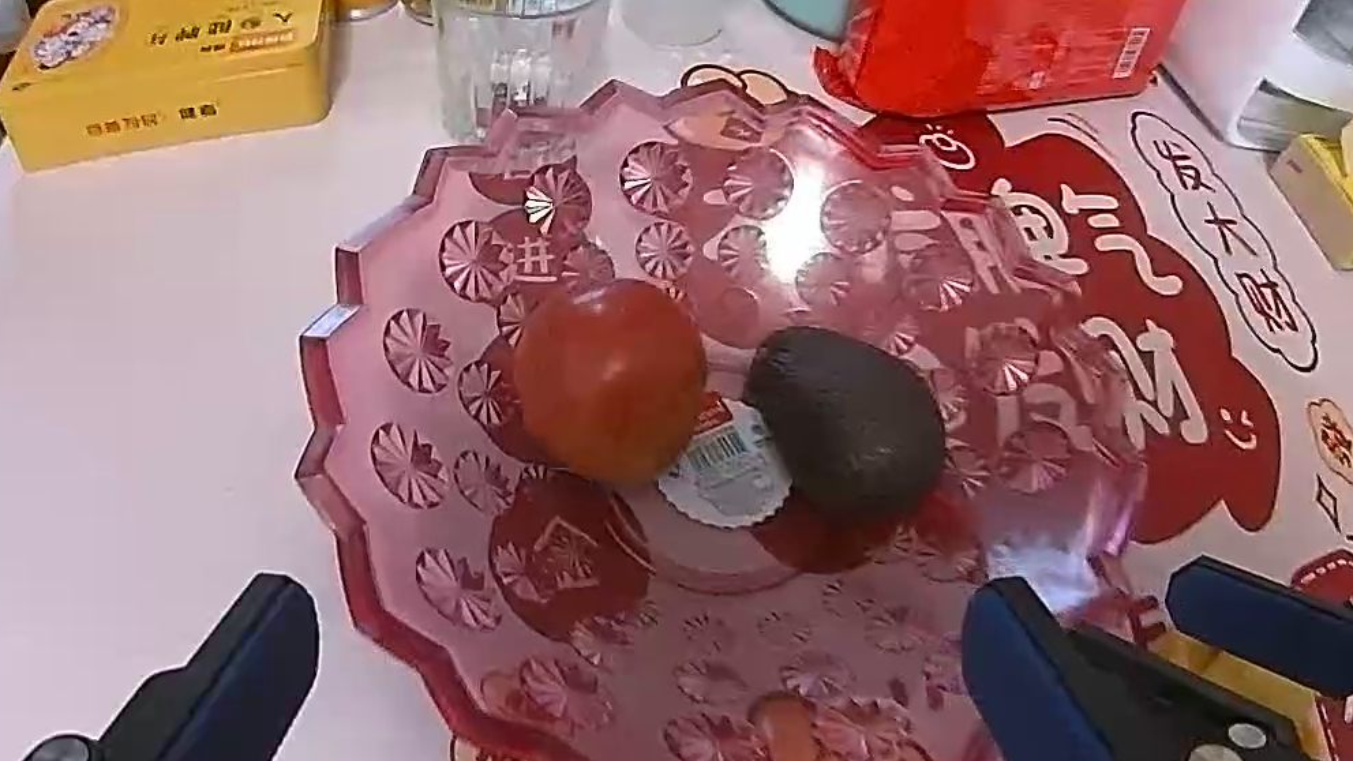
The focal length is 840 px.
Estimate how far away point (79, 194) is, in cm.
35.2
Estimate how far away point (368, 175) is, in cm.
37.7
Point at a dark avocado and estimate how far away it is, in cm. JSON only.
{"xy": [857, 424], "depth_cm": 26.4}
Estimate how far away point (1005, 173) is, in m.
0.43
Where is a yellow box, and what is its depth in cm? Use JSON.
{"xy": [213, 49], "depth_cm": 35.0}
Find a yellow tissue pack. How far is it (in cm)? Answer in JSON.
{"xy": [1334, 184], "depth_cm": 43.3}
